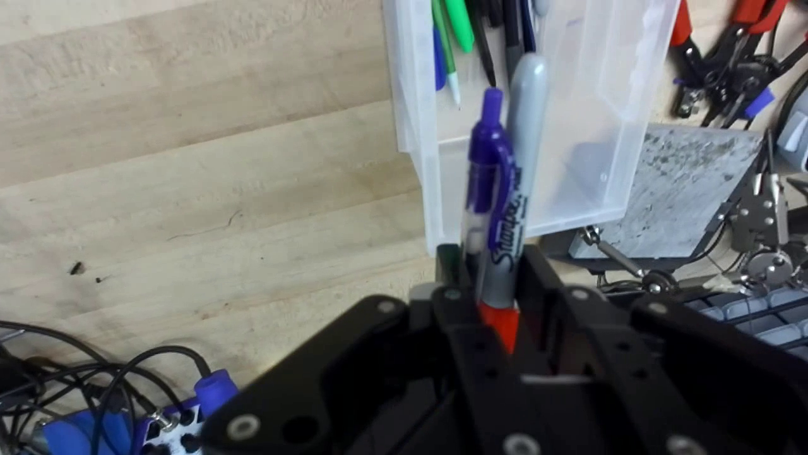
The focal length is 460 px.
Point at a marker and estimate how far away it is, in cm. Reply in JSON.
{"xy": [528, 84], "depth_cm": 13.2}
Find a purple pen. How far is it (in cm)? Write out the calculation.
Position in the image: (487, 188)
Endpoints: (483, 253), (496, 88)
Size in the image = sqrt((496 - 483)^2 + (253 - 88)^2) = 166 px
True size: about 5.3 cm
Distance = focal length * true size / size in the image = 460 * 5.3 / 166 = 14.7 cm
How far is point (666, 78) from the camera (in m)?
0.42
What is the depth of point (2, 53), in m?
0.30
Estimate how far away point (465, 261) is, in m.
0.15
